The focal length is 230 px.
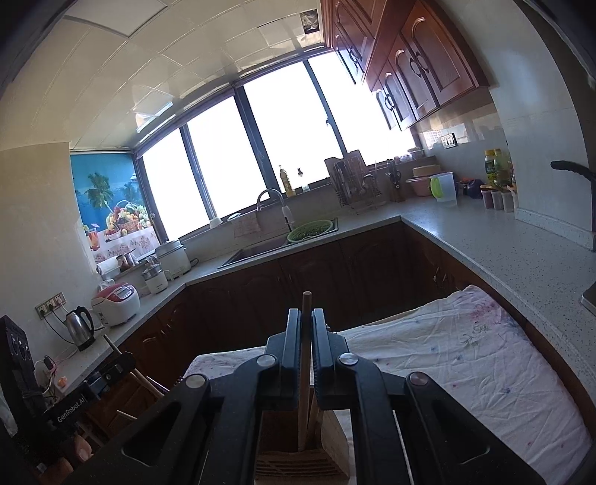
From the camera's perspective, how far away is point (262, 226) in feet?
5.88

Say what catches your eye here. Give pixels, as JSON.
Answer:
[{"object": "wooden stick", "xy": [306, 336]}]

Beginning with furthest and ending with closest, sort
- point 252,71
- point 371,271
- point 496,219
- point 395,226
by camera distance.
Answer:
point 252,71
point 371,271
point 395,226
point 496,219

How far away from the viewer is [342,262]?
1248mm

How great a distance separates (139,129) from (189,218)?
1.17 metres

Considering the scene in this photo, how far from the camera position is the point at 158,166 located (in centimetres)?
195.1

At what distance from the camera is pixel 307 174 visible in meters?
1.81

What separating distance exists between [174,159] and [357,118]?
1781 millimetres

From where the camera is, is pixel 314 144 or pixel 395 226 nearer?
pixel 395 226

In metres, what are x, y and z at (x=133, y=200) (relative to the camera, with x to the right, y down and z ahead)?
(-1.718, -0.560, 1.813)

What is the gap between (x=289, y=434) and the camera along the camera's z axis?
0.19 m

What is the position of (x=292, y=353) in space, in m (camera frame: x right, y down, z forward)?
(-0.004, 0.038, 0.084)

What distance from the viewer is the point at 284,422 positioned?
0.20 metres

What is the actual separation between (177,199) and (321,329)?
241.0 centimetres

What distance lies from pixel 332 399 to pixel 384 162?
1782mm

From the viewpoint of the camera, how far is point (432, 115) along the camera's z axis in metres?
0.87

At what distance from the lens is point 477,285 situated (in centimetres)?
45.2

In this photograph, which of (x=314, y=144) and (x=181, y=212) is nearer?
(x=314, y=144)
